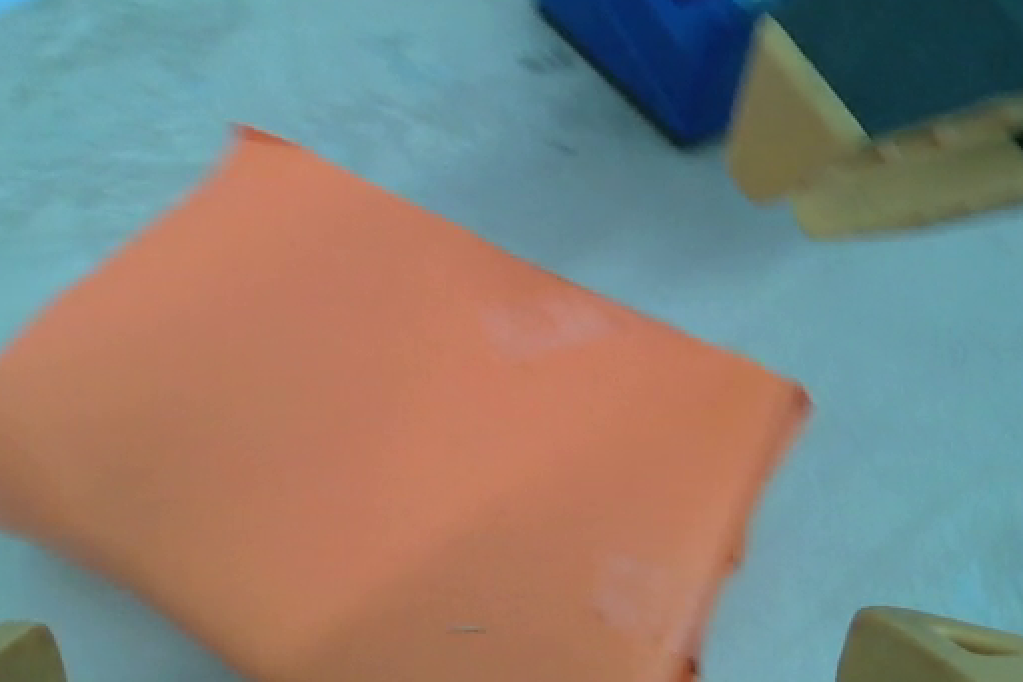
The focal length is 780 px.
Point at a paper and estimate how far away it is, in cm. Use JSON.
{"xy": [386, 531], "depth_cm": 20.5}
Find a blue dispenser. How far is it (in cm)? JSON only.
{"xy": [636, 15], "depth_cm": 38.3}
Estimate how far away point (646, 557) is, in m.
0.20
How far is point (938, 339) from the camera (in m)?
0.32
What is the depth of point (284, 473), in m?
0.21
